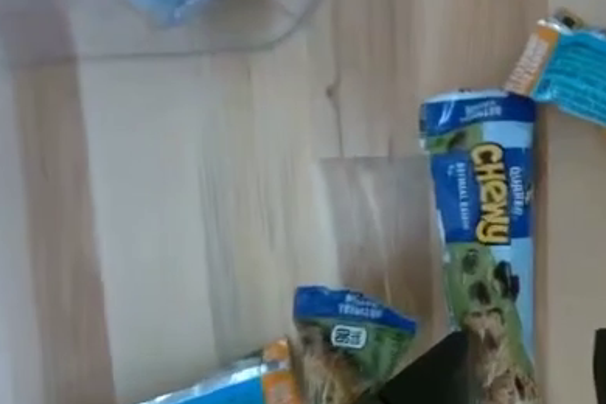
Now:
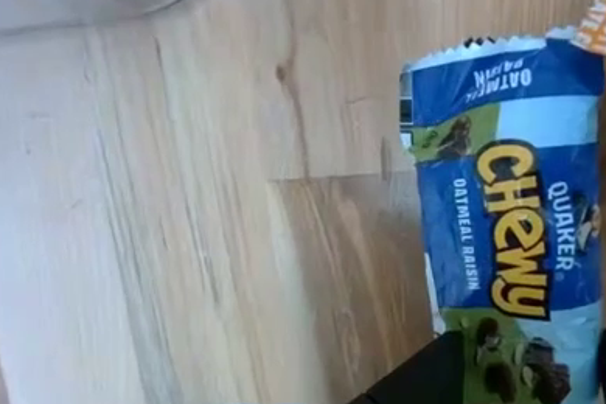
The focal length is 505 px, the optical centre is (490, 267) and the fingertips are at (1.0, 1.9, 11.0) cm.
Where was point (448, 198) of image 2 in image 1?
[451, 174]
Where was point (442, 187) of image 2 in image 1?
[447, 167]
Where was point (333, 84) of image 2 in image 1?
[362, 101]
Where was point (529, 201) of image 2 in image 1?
[500, 176]
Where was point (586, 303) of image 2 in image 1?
[528, 236]
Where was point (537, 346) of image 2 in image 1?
[502, 266]
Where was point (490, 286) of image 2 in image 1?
[476, 226]
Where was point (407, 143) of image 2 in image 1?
[424, 144]
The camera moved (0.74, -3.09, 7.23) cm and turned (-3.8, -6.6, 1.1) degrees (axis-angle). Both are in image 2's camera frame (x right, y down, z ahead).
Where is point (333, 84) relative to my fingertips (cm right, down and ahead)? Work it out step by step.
In image 1: (362, 101)
Lens distortion: small
Without the rotation = (362, 101) rotated by (3.8, 6.6, -1.1) degrees = (417, 69)
Shift in x = 417 - 333 = 84 px
Pixels from centre = 417 - 490 = -73 px
Depth = (focal length · move right - pixels from centre · move ahead) / shift = (505 · 0.74 - (-73) · 7.23) / 84 = (373.7 - (-527.79)) / 84 = 901.49 / 84 = 10.7 cm
Right of the camera = (x - centre x) · depth / focal length = (333 - 490) · 10.7 / 505 = -3.3 cm
Down from the camera = (y - centre y) · depth / focal length = (84 - 267) · 10.7 / 505 = -3.9 cm
From the fingertips = (right, down, depth) - fingertips = (-3.3, -3.9, 10.7) - (1.0, 1.9, 11.0) = (-4.3, -5.8, -0.3) cm
Would closing now pinch that exact spot? no
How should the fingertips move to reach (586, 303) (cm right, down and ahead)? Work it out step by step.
In image 1: (528, 236)
Lens distortion: small
Without the rotation = (528, 236) rotated by (3.8, 6.6, -1.1) degrees = (587, 200)
Shift in y = 200 - 303 = -103 px
Pixels from centre = 200 - 267 = -67 px
Depth = (focal length · move down - pixels from centre · move ahead) / shift = (505 · (-3.09) - (-67) · 7.23) / (-103) = (-1560.45 - (-484.41)) / (-103) = -1076.04 / (-103) = 10.4 cm
Right of the camera = (x - centre x) · depth / focal length = (586 - 490) · 10.4 / 505 = 2.0 cm
Down from the camera = (y - centre y) · depth / focal length = (303 - 267) · 10.4 / 505 = 0.7 cm
From the fingertips = (right, down, depth) - fingertips = (2.0, 0.7, 10.4) - (1.0, 1.9, 11.0) = (1.0, -1.2, -0.6) cm
Would closing now pinch that exact spot? maybe
